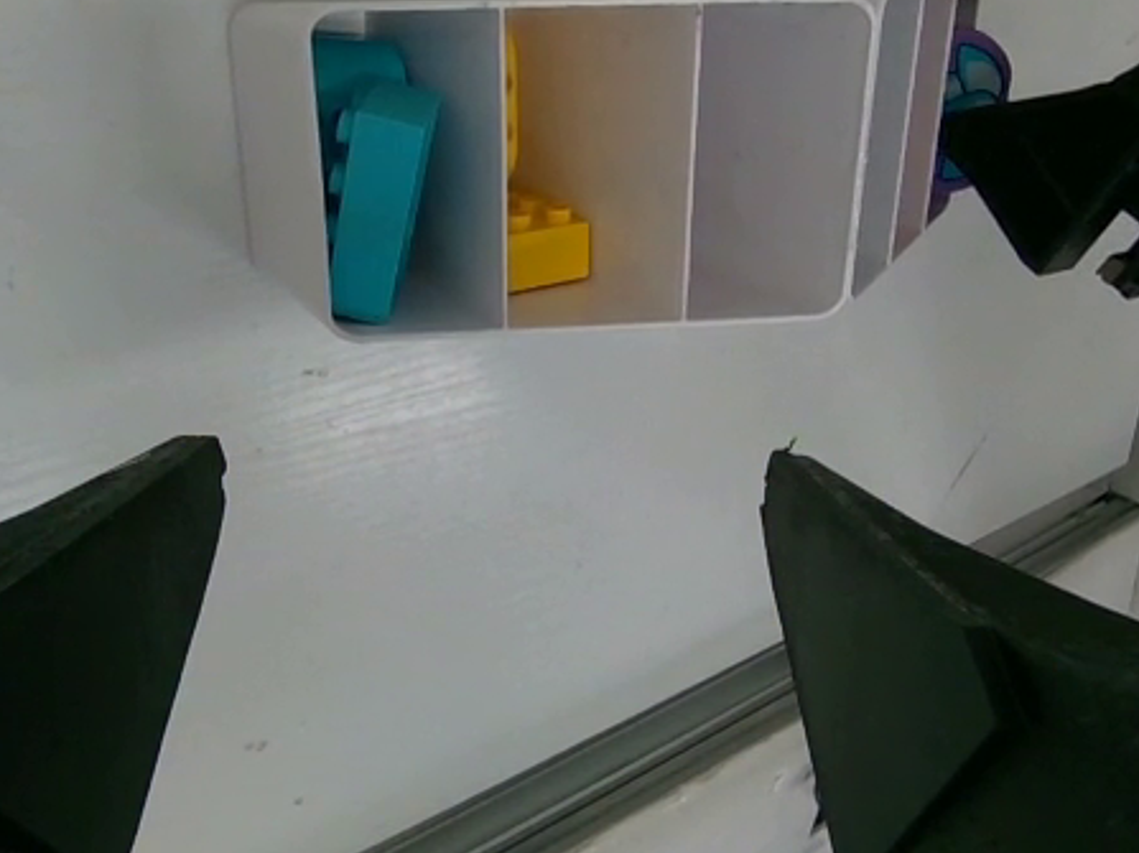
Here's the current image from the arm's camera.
In the picture, is moving to the light blue lego at (388, 123) from the centre a move away from or towards the left edge? Answer in JSON.
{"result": "towards"}
If a pan meant to centre the light blue lego at (388, 123) went the right way but far too far, which edge of the view would the light blue lego at (388, 123) drift toward, right or left? Answer in JSON.
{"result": "right"}
